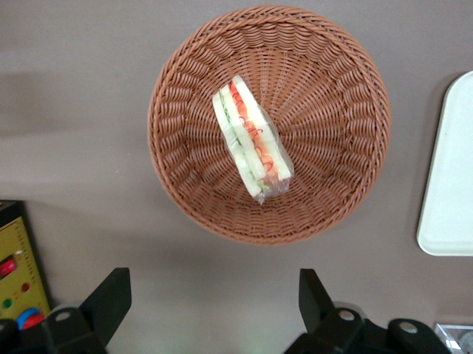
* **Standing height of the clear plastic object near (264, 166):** 132 mm
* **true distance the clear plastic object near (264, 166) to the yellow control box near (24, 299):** 474 mm
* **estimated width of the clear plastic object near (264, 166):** 55 mm
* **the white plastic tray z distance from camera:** 428 mm
